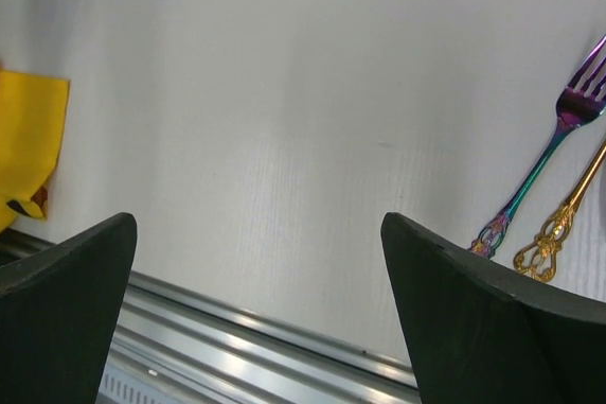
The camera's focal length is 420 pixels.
1. Once the photo is flipped left to right, which side of the frame holds the fork at (582, 102), right or left?
Left.
2. Taking image rows numbered from the top, is the row of the fork at (582, 102) minus the row of the gold utensil at (547, 243) positive or negative?
Negative.
3. Would a small pan to the right move the gold utensil at (547, 243) closer to the edge of the picture?
No.
